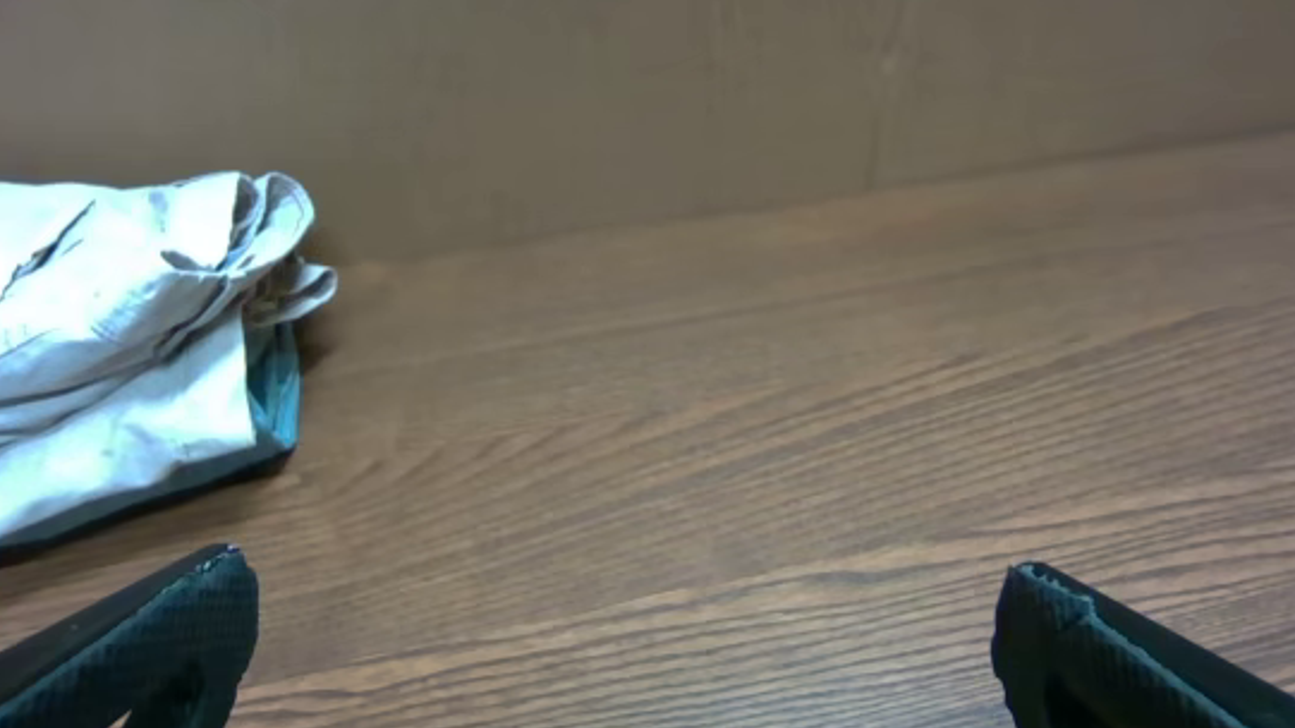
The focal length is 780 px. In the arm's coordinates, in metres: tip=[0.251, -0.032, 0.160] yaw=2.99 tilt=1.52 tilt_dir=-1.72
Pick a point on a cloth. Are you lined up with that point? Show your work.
Cloth: pixel (3, 334)
Where the gripper would land if lowered straight down: below the image
Error right in the image ≈ -0.259 m
Error up in the image ≈ 0.198 m
Image right, in the arm's axes = (cos(yaw), sin(yaw)) = (cos(2.99), sin(2.99)) = (-0.989, 0.151)
Image up, in the arm's axes = (-sin(yaw), cos(yaw)) = (-0.151, -0.989)
Move = error right × image right + error up × image up = -0.259 × (-0.989, 0.151) + 0.198 × (-0.151, -0.989) = (0.226, -0.235) m
New position = tip + move = (0.251, -0.032) + (0.226, -0.235) = (0.477, -0.267) m
Length of the move = √(0.226² + (-0.235)²) = 0.326 m
Lined up (within 0.02 m)? 0.326 ≥ 0.02, so no
